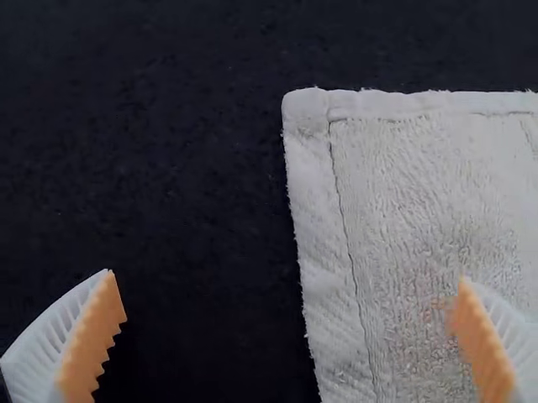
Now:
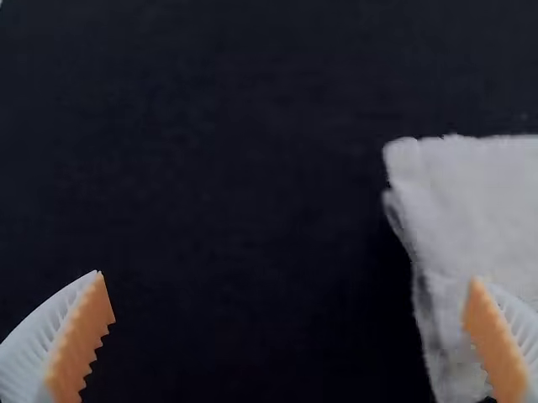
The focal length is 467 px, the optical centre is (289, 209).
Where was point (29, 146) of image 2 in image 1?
out of view
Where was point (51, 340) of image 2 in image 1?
on the gripper
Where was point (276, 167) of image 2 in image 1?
out of view
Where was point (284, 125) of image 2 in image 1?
out of view
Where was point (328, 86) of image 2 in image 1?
out of view
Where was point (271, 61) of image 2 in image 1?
out of view
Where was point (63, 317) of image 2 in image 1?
on the gripper
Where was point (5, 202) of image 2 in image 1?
out of view
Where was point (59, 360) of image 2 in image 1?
on the gripper
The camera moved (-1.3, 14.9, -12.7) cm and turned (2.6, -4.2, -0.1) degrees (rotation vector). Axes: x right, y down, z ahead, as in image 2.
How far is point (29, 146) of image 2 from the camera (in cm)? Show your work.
Match in image 1: out of view, so can't triangulate
Depth ~ 19.8 cm
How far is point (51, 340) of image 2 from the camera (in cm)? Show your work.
Match in image 1: it moves with the camera, so can't triangulate
Depth ~ 8.4 cm
